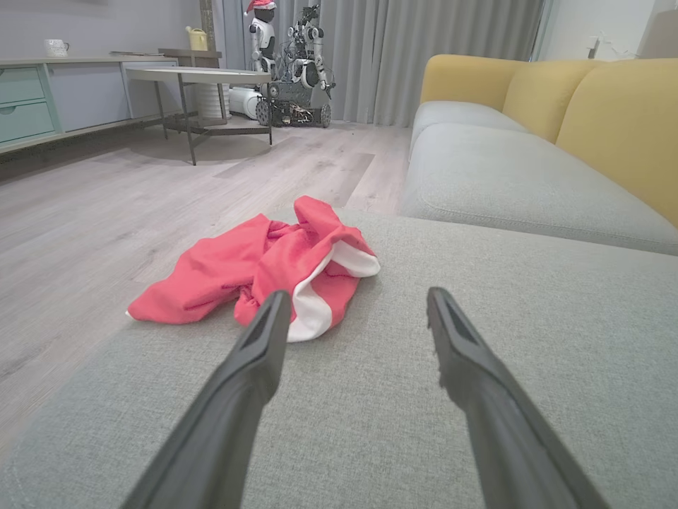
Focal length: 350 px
line length pixel 565,144 to pixel 128,220 (meters) ... 1.75
larger camera distance pixel 63,109 or pixel 565,144 ... pixel 63,109
estimated depth of pixel 238,42 (meters) ... 3.57
measured depth of pixel 314,71 (meters) ... 3.22
